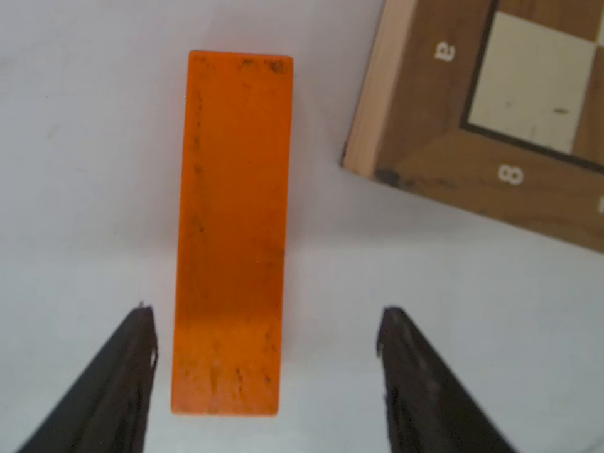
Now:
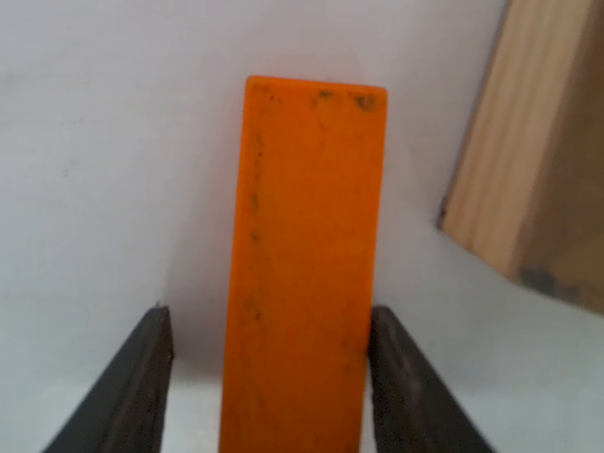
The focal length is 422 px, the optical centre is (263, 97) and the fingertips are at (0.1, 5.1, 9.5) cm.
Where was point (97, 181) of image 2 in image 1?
[76, 138]
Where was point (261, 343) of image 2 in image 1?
[204, 250]
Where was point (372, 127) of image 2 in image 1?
[282, 84]
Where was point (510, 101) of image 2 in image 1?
[380, 63]
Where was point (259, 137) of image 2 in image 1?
[199, 95]
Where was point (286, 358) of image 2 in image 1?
[224, 257]
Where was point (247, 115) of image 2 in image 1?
[189, 79]
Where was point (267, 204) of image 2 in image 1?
[206, 144]
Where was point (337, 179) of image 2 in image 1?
[259, 122]
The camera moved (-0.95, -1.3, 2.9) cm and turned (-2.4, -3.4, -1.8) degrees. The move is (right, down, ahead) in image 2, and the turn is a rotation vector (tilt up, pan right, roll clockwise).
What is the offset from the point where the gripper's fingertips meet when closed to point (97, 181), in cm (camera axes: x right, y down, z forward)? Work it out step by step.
Same point in image 1: (76, 138)
Lens distortion: small
Without the rotation = (76, 138) rotated by (2.4, 3.4, 1.8) degrees = (105, 114)
Parallax in y = 114 - 181 = -67 px
Pixels from centre = 114 - 97 = 17 px
Depth = (focal length * move down - pixels from centre * move ahead) / parallax = (422 * (-1.3) - 17 * 2.9) / (-67) = (-548.6 - 49.3) / (-67) = -597.9 / (-67) = 8.9 cm
Right of the camera = (x - centre x) * depth / focal length = (97 - 263) * 8.9 / 422 = -3.5 cm
Down from the camera = (y - centre y) * depth / focal length = (181 - 97) * 8.9 / 422 = 1.8 cm
From the fingertips = (right, down, depth) - fingertips = (-3.5, 1.8, 8.9) - (0.1, 5.1, 9.5) = (-3.6, -3.3, -0.6) cm
Between the fingers? no
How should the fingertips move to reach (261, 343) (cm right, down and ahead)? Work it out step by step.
Same point in image 1: (204, 250)
Lens distortion: small
Without the rotation = (204, 250) rotated by (2.4, 3.4, 1.8) degrees = (226, 228)
Parallax in y = 228 - 343 = -115 px
Pixels from centre = 228 - 97 = 131 px
Depth = (focal length * move down - pixels from centre * move ahead) / parallax = (422 * (-1.3) - 131 * 2.9) / (-115) = (-548.6 - 379.9) / (-115) = -928.5 / (-115) = 8.1 cm
Right of the camera: about 0.0 cm
Down from the camera: about 4.4 cm
From the fingertips = (right, down, depth) - fingertips = (0.0, 4.4, 8.1) - (0.1, 5.1, 9.5) = (-0.1, -0.7, -1.4) cm
Between the fingers? maybe
